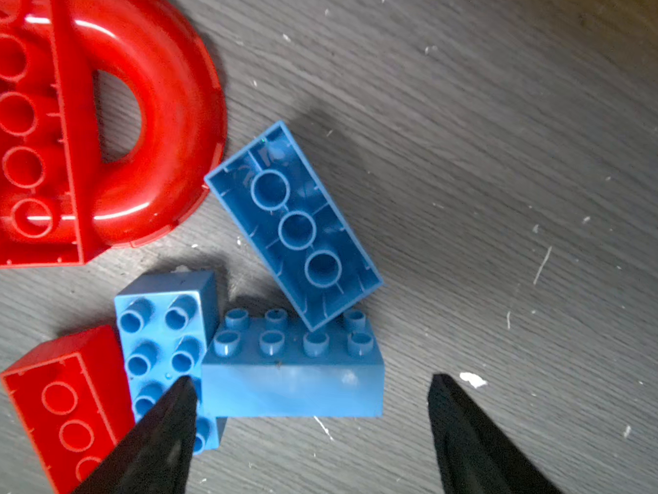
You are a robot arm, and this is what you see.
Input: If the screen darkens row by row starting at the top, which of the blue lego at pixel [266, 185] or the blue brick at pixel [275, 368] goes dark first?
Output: the blue lego
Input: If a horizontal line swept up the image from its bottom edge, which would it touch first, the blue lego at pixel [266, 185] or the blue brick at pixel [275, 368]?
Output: the blue brick
